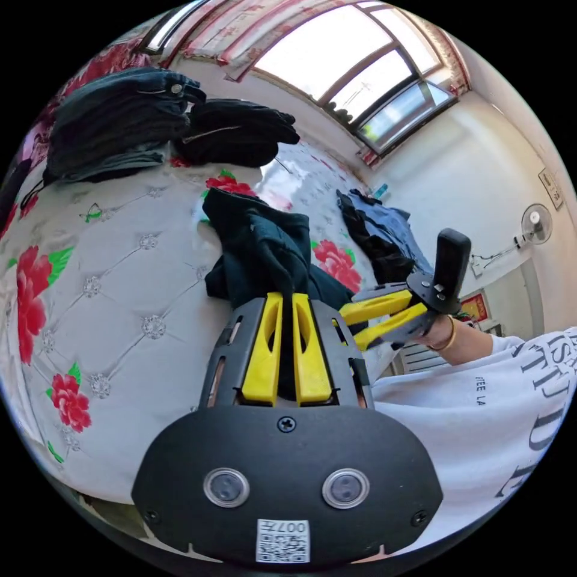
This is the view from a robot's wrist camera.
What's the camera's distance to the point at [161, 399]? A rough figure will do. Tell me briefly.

Measured from the camera, the point at [161, 399] is 5 inches away.

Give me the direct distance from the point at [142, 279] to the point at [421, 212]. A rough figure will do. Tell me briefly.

As the crow flies, the point at [142, 279] to the point at [421, 212] is 84 inches.

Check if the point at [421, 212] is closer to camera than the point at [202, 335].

No.

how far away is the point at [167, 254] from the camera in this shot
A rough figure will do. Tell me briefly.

Relative to the camera, the point at [167, 254] sits at a depth of 8 inches.

